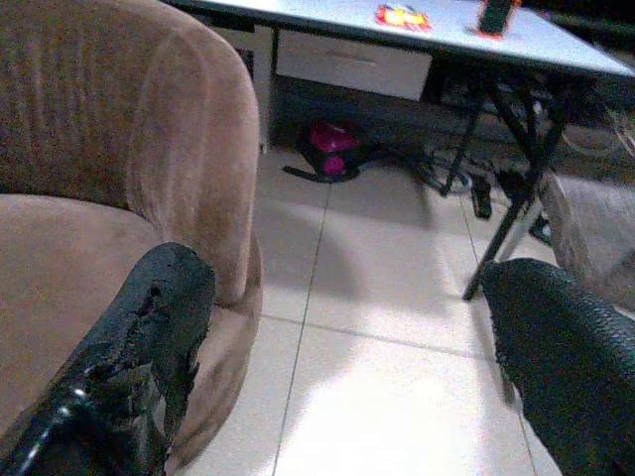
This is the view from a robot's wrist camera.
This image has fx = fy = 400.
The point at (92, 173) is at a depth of 74.3 centimeters.
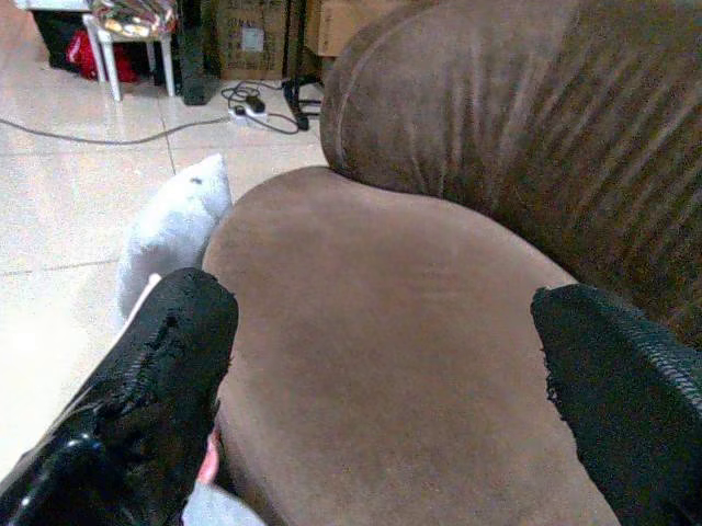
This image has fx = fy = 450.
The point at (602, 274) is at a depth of 60.8 centimeters.
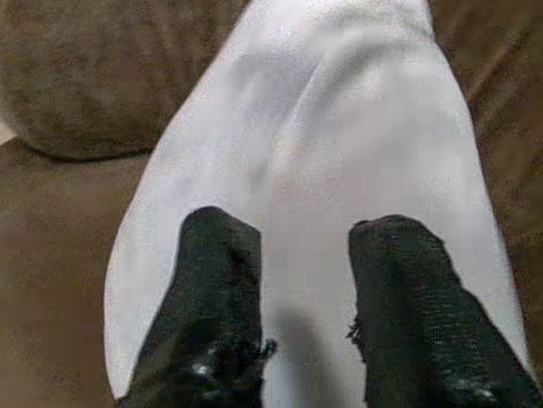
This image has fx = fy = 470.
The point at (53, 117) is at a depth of 55.2 centimeters.
